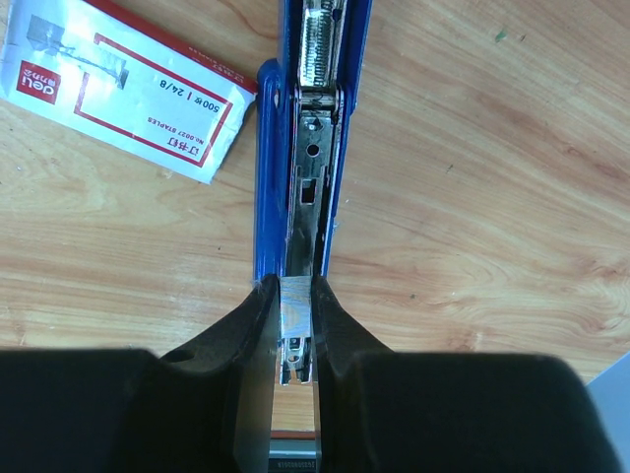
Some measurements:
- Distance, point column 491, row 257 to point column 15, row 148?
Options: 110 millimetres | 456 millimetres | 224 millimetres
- 224 millimetres
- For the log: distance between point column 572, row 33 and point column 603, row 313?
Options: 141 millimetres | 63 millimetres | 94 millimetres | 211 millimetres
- 211 millimetres
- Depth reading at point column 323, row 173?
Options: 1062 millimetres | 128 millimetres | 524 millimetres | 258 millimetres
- 128 millimetres
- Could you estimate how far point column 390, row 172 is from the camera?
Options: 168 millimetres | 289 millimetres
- 168 millimetres
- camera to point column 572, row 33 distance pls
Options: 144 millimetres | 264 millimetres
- 144 millimetres
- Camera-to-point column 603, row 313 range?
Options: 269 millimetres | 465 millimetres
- 269 millimetres
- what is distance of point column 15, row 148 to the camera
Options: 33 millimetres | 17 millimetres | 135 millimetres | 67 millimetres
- 135 millimetres
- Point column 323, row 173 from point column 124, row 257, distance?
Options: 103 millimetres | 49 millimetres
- 103 millimetres
